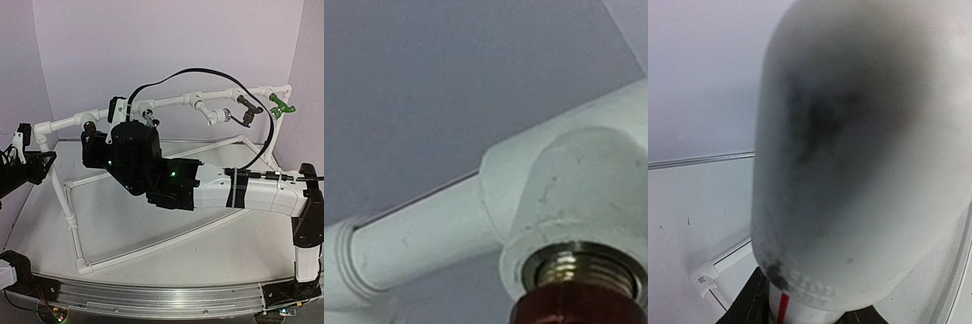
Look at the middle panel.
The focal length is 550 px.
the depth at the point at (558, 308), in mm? roughly 97 mm
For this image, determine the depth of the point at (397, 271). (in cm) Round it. roughly 18 cm
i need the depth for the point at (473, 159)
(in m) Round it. roughly 0.58 m
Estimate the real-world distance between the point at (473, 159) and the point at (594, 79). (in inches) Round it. roughly 8 in
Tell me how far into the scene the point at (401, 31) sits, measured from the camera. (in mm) roughly 542 mm
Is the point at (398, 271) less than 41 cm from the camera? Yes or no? yes
